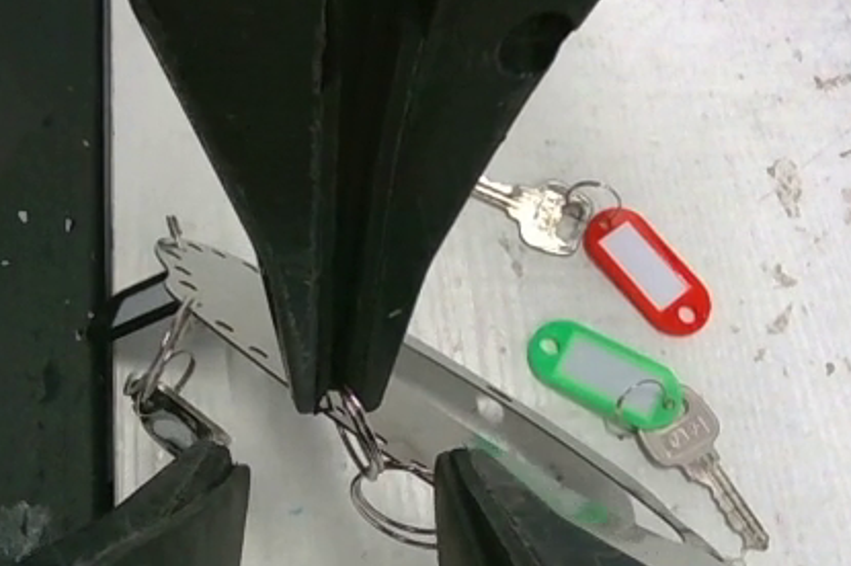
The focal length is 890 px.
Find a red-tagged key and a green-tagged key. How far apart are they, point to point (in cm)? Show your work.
Red-tagged key: pixel (630, 251), depth ≈ 28.8 cm
Green-tagged key: pixel (605, 378), depth ≈ 27.1 cm
Offset across the image ≈ 4.3 cm
Depth offset = 28.8 - 27.1 = 1.7 cm
Straight-line distance = sqrt(offset across the image^2 + depth offset^2) = sqrt(4.3^2 + 1.7^2) = 4.6 cm
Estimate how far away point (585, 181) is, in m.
0.296
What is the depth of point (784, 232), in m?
0.295
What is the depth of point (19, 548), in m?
0.250
